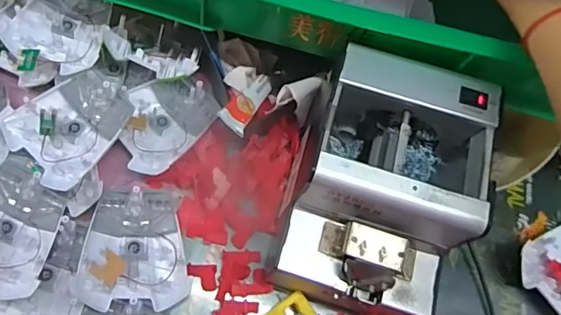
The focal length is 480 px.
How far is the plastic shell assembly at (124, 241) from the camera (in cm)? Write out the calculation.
Edges: (106, 189), (106, 312)
True size ≈ 11.4 cm
Size in the image = 312 − 189 = 123 px
Depth = focal length × true size / size in the image = 480 × 11.4 / 123 = 44.5 cm
